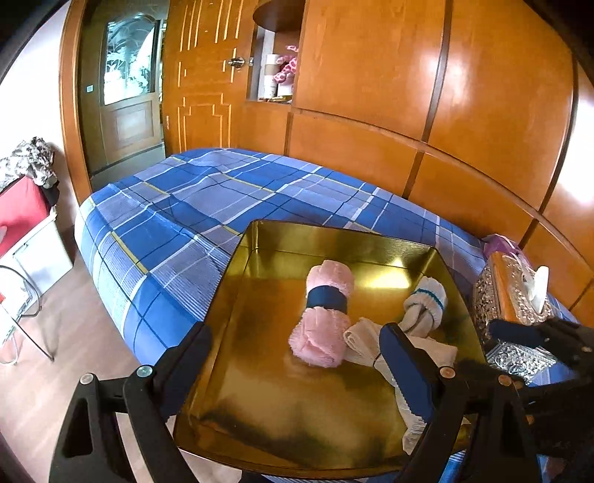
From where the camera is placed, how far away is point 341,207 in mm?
447

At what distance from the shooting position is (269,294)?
10.77 inches

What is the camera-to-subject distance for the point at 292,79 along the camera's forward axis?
2.156ft

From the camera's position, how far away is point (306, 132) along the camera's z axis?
59.8 centimetres

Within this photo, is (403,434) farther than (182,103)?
No

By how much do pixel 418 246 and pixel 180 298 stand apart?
33.1 cm

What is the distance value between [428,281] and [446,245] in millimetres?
224

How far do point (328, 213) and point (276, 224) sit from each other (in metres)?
0.159

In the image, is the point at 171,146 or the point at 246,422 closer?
the point at 246,422

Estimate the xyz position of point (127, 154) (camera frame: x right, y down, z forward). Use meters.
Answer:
(-2.355, -1.478, 2.306)

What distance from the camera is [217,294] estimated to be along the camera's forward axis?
0.662 feet

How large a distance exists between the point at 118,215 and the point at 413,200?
707 mm

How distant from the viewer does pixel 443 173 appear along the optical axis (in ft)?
1.487

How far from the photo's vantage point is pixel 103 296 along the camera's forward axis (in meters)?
0.294

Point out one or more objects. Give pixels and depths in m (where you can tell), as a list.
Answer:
- flat cream cloth pouch (371, 341): 0.185 m
- blue plaid sheet (185, 207): 0.395 m
- dark blue band (326, 298)
- gold metal tray (237, 334): 0.227 m
- ornate silver tissue box (512, 308)
- wooden panel wall (408, 93): 0.389 m

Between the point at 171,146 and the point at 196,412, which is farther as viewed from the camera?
the point at 171,146

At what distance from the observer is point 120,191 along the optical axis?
43.9 cm

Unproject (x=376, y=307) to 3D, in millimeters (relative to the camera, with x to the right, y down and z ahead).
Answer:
(103, 61, 274)
